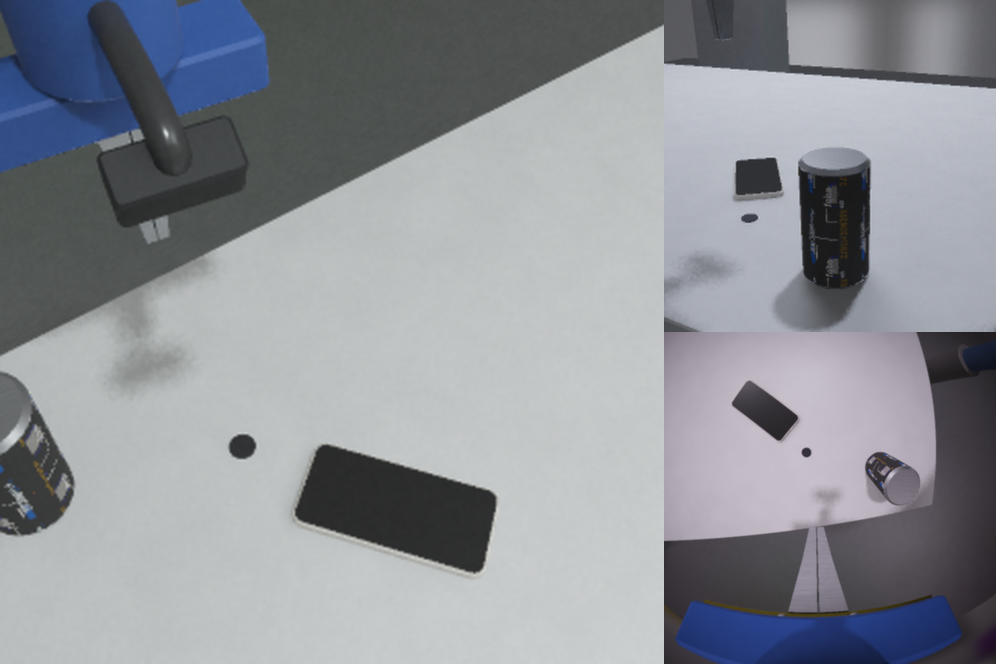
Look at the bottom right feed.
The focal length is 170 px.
### I need to know which is nearer the camera, the phone at pixel [765, 410] or the can at pixel [893, 478].
can

### I need to know which is nearer the camera, the coin at pixel [806, 452] or the surface at [789, 525].
coin at pixel [806, 452]

### I need to know which is nearer the camera, the surface at [793, 556] or the surface at [743, 601].
surface at [793, 556]

### I need to know which is nearer the camera, the surface at [883, 489] or the surface at [865, 552].
surface at [883, 489]

### I need to know which is nearer the camera, the surface at [790, 579] or the surface at [962, 390].
surface at [962, 390]

### If you measured straight from the phone at pixel [765, 410] to the can at pixel [893, 478] with a ruler, what would you get (centimeters)? Number only.
26.3

### distance from the coin at pixel [806, 452] to the surface at [743, 601] (centimeters)? Number only.
213.6

